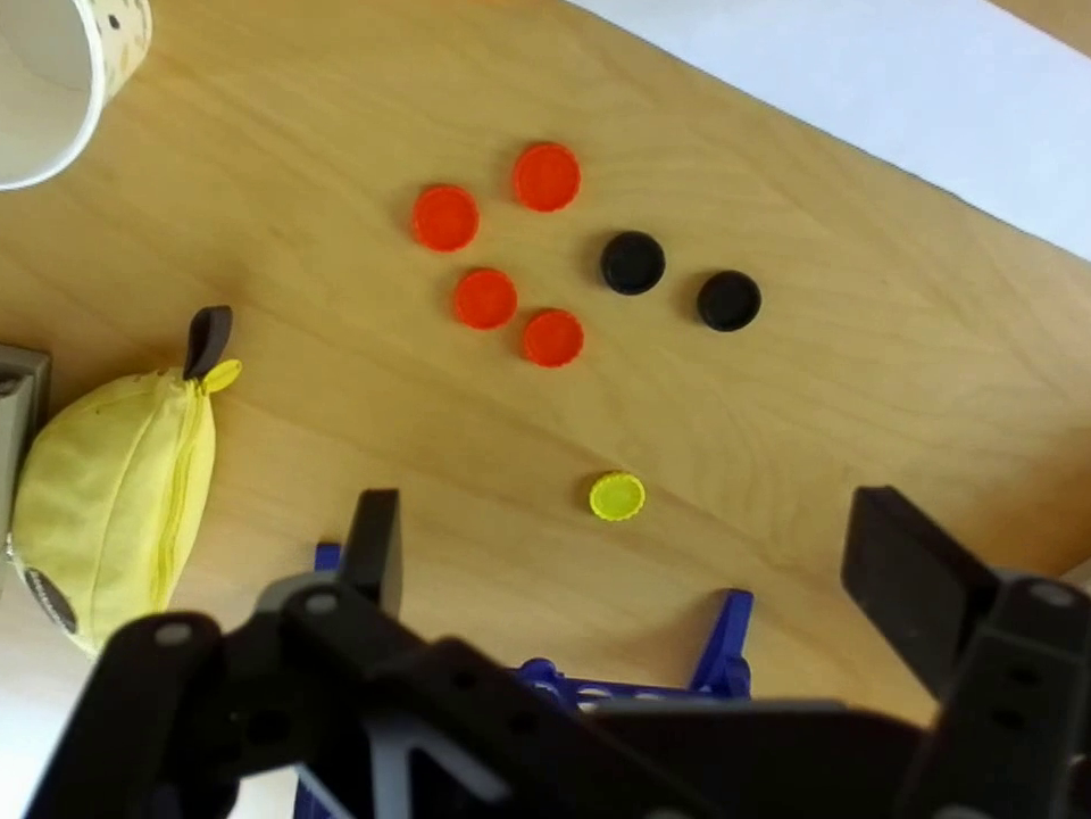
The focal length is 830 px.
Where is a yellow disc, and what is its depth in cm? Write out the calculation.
Position in the image: (616, 496)
Opposite edges: (590, 497), (646, 497)
Span in the image = 646 - 590 = 56 px
Physical span ≈ 3.3 cm
Distance from the camera = focal length * physical span / span in the image = 830 * 3.3 / 56 = 48.9 cm
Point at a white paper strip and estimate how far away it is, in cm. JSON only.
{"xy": [929, 81], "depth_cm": 38.4}
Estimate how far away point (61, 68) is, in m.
0.36
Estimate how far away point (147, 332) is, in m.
0.43
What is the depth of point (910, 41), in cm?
37.5
